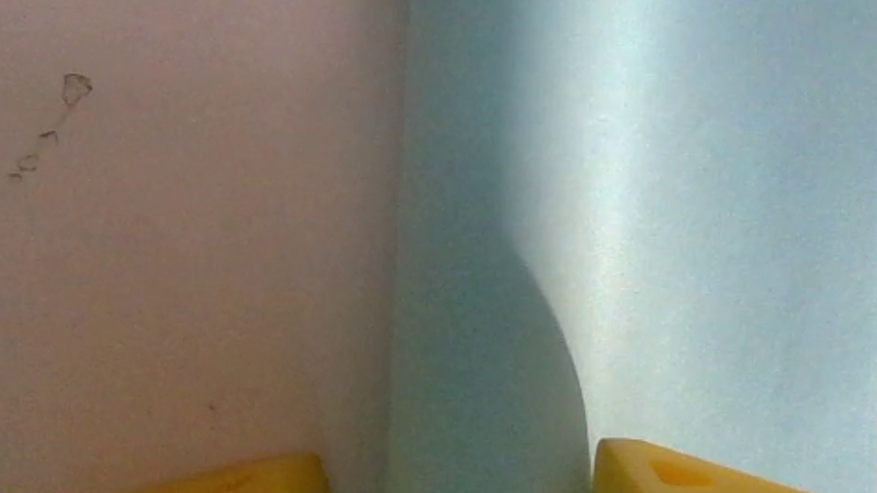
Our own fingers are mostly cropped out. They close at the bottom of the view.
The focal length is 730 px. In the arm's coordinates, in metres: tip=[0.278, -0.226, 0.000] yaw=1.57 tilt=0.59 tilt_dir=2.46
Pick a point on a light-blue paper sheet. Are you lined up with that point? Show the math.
Light-blue paper sheet: pixel (643, 222)
Going straight down, the gripper lands at: (447, 473)
Gap right in the picture ≈ 0.026 m
Gap up in the picture ≈ 0.032 m
Picture right, in the arm's axes = (cos(yaw), sin(yaw)) = (cos(1.57), sin(1.57)) = (0.001, 1.000)
Picture up, in the arm's axes = (-sin(yaw), cos(yaw)) = (-1.000, 0.001)
Move = gap right × picture right + gap up × picture up = 0.026 × (0.001, 1.000) + 0.032 × (-1.000, 0.001) = (-0.032, 0.026) m
New position = tip + move = (0.278, -0.226) + (-0.032, 0.026) = (0.246, -0.200) m
Distance to move = √((-0.032)² + 0.026²) = 0.041 m
Lined up (within 0.02 m)? 0.041 ≥ 0.02, so no
